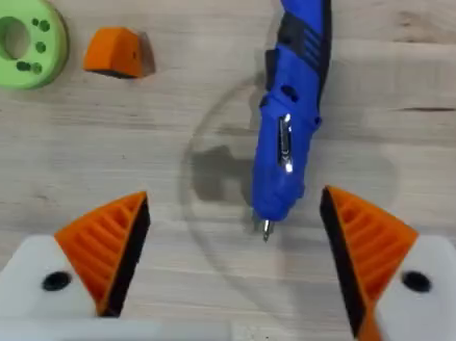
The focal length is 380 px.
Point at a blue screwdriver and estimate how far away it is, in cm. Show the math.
Location: (292, 109)
Opposite edges: (259, 114), (320, 122)
Span in the image = sqrt((320 - 259)**2 + (122 - 114)**2) = 62 px
Actual span ~ 5.5 cm
Distance = focal length * actual span / span in the image = 380 * 5.5 / 62 = 33.7 cm
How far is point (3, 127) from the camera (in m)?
0.38
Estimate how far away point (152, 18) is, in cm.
35.3
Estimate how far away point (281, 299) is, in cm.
39.8
